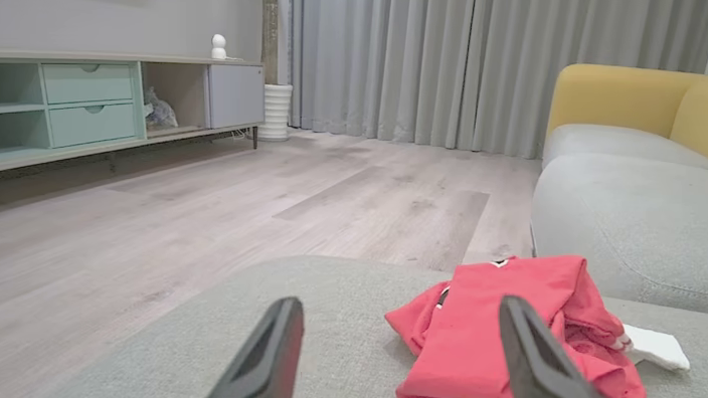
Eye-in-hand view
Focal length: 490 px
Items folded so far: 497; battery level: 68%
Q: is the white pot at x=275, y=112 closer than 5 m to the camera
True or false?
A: true
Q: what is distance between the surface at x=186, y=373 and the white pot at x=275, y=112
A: 3.12 m
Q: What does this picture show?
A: It shows a living room seen from just above a grey cushioned seat, with red fabric lying between and beside two dark gripper fingers.
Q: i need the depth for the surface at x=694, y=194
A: 0.95 m
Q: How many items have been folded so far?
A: So far, 497 items have been folded.
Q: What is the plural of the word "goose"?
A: Geese
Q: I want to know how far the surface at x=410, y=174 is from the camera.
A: 2.73 m
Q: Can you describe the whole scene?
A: A crumpled red cloth and a small white item lie on a grey upholstered surface in front of a gripper. Behind them is a pale wood floor, with a low cabinet on the left and a grey and yellow sofa on the right. Long grey curtains hang along the back, near a white pot.
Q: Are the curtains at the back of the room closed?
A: Yes, the curtains are drawn across the back of the room.
